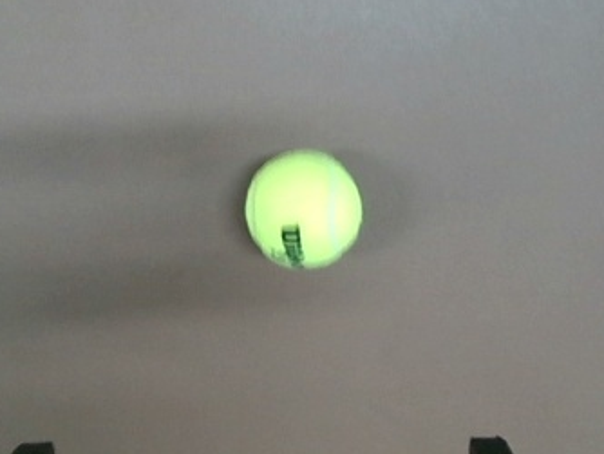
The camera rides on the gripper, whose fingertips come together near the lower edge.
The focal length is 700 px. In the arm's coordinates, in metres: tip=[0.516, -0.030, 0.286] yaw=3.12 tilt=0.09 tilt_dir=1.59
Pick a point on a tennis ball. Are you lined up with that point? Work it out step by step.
Tennis ball: at (302, 203)
Going straight down, the gripper lands at: (284, 220)
Gap right in the picture ≈ 0.011 m
Gap up in the picture ≈ 0.009 m
Picture right, in the arm's axes = (cos(yaw), sin(yaw)) = (cos(3.12), sin(3.12)) = (-1.000, 0.022)
Picture up, in the arm's axes = (-sin(yaw), cos(yaw)) = (-0.022, -1.000)
Move = gap right · picture right + gap up · picture up = 0.011 · (-1.000, 0.022) + 0.009 · (-0.022, -1.000) = (-0.011, -0.009) m
Goal = tip + move = (0.516, -0.030) + (-0.011, -0.009) = (0.505, -0.039) m
Length of the move = √((-0.011)² + (-0.009)²) = 0.014 m
Lined up (within 0.02 m)? 0.014 < 0.02, so yes
